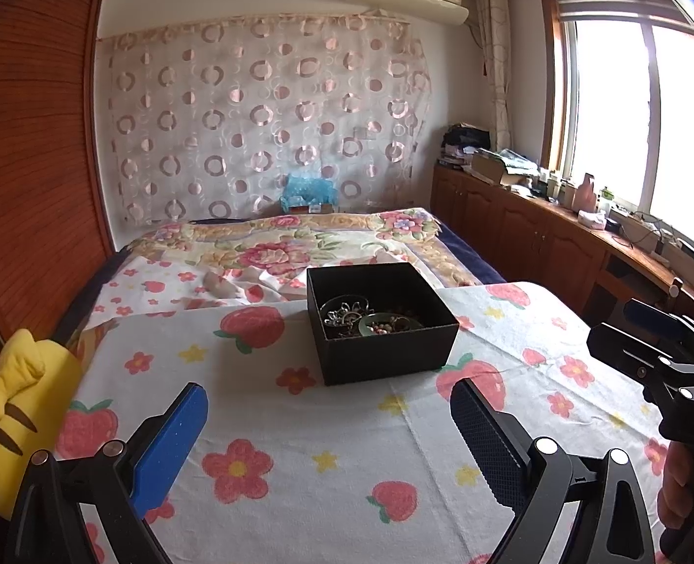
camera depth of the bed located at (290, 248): 1.2 metres
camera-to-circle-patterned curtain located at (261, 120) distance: 1.7 metres
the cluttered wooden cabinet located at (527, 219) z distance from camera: 1.4 metres
